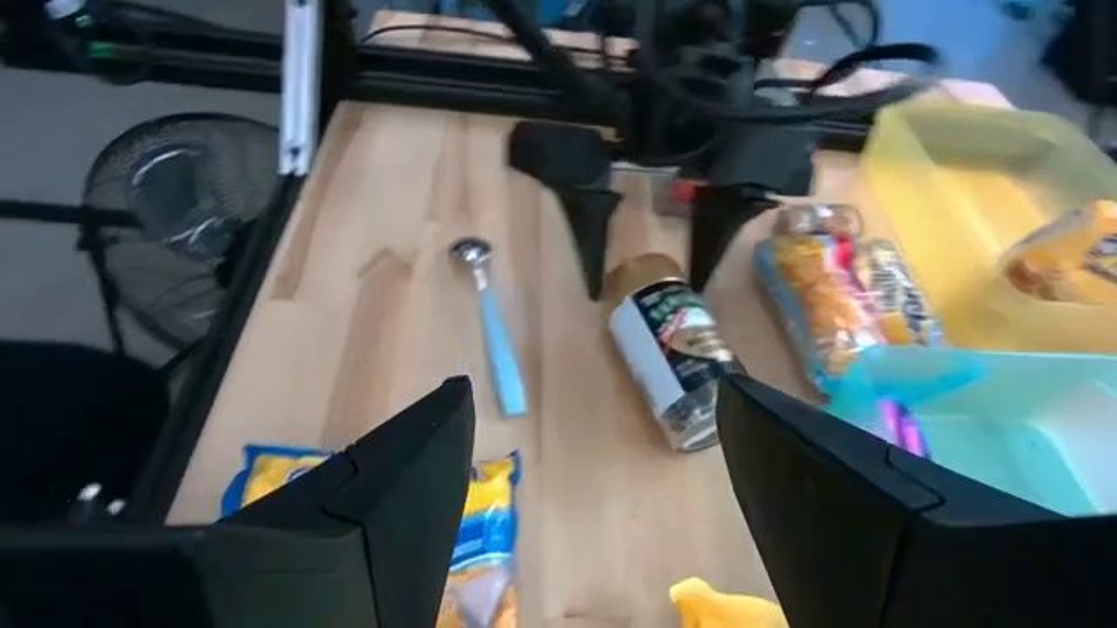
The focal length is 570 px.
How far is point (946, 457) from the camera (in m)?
0.357
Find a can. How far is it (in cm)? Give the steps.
Position in the image: (676, 354)
Endpoints: (632, 372), (715, 328)
Span in the image = √((715 - 632)² + (372 - 328)²) = 94 px
True span ≈ 5.2 cm
Depth = focal length · true span / span in the image = 570 · 5.2 / 94 = 31.5 cm
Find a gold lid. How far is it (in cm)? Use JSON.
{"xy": [646, 269], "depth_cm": 34.7}
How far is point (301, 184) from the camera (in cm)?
44.1
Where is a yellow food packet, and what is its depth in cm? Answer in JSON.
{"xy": [1060, 264], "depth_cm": 38.3}
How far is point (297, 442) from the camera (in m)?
0.309
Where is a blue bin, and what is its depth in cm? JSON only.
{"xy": [1014, 410], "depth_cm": 37.1}
